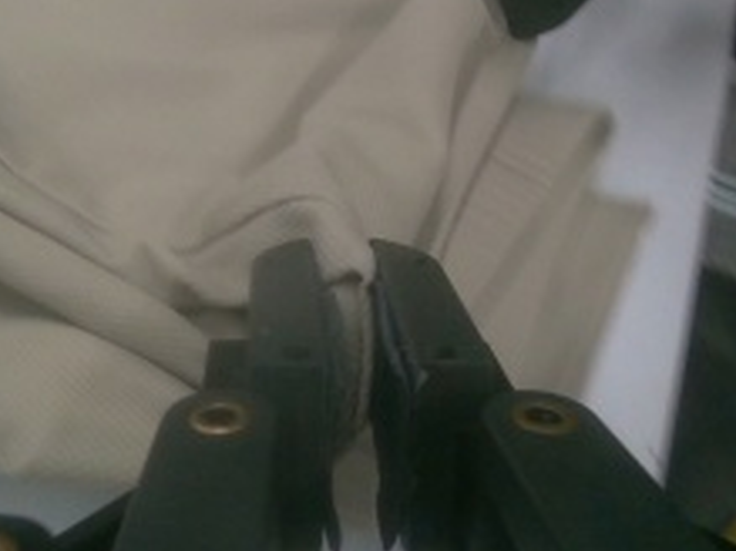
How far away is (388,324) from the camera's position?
0.292 ft

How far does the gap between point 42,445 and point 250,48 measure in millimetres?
141

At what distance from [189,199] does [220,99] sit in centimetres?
4.2

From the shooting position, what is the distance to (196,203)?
16.7 cm

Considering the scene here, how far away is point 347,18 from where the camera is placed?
8.90 inches

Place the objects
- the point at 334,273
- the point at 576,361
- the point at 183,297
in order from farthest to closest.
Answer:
the point at 576,361 > the point at 183,297 > the point at 334,273

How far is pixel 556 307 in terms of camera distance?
7.22 inches

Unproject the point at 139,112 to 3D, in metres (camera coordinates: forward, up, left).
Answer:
(0.186, 0.043, 0.061)

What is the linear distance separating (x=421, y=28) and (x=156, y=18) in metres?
0.09

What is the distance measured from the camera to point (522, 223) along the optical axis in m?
0.19

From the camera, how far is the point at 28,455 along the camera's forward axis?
0.11m

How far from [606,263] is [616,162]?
0.05 meters

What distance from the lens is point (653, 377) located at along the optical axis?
19.0 cm

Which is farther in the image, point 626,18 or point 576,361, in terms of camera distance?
point 626,18

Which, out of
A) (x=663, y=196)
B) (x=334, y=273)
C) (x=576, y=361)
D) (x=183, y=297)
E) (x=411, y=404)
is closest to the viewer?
(x=411, y=404)

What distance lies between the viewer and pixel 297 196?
0.13 meters

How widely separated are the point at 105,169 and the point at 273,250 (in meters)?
0.08

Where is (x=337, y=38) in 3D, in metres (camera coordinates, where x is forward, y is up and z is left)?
(0.221, 0.072, 0.010)

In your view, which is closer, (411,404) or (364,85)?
(411,404)

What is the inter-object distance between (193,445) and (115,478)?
0.180 ft

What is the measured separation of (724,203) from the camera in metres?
1.26

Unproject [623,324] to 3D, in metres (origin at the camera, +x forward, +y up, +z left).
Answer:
(0.197, -0.012, -0.064)

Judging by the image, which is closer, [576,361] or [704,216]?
[576,361]
